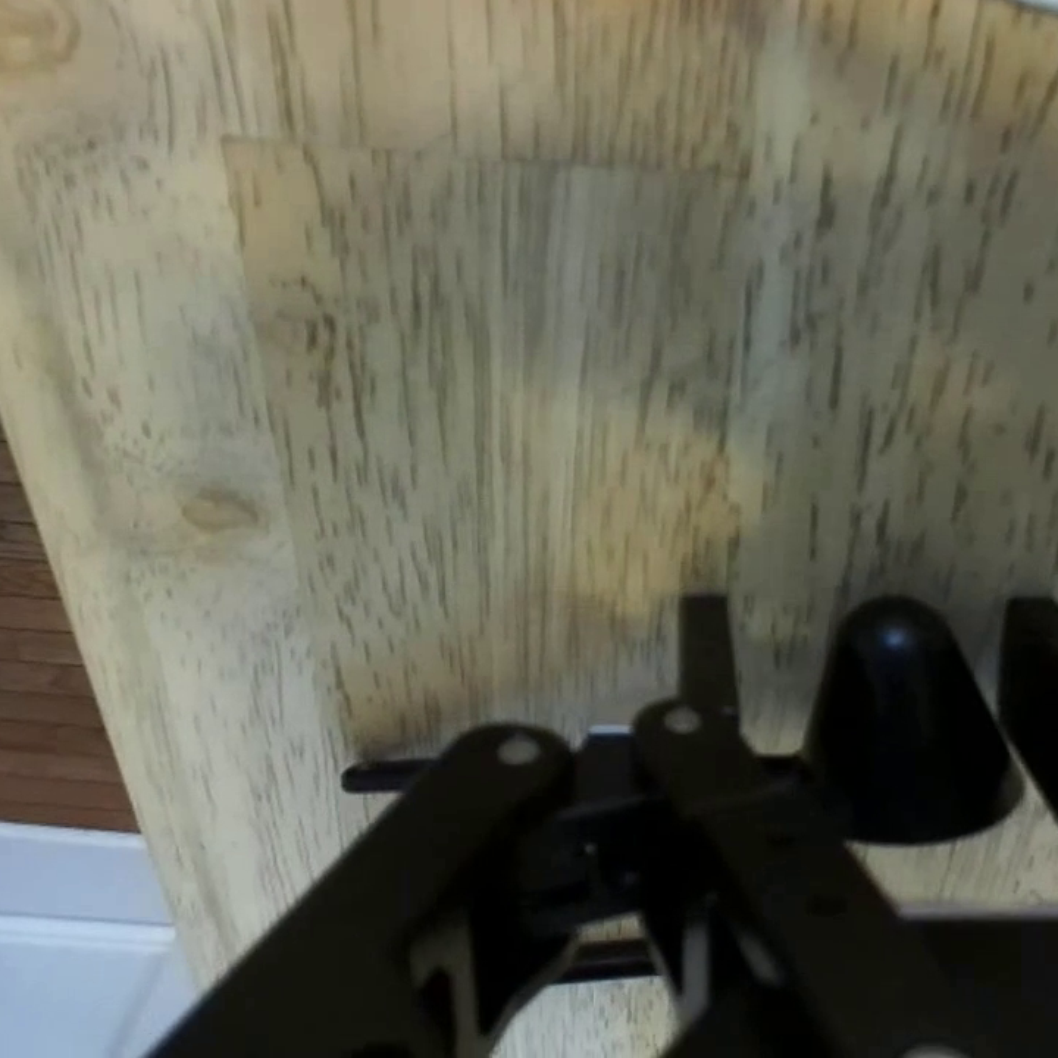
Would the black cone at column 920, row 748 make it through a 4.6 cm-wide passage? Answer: Yes.
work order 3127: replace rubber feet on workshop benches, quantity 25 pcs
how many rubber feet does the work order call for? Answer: 25 pcs
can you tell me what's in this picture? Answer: a black gripper reaches over a pale, streaky-grained surface with a glossy black rounded cone and some dark rod-like pieces on it, and a bit of brown and white shows at the left edge.
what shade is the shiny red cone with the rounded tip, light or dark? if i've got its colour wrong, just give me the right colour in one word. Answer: black
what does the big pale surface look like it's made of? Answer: light-coloured wood
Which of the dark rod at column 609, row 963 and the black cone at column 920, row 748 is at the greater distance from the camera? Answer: The dark rod.
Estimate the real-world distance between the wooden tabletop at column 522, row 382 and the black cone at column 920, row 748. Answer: Roughly 7.7 cm.
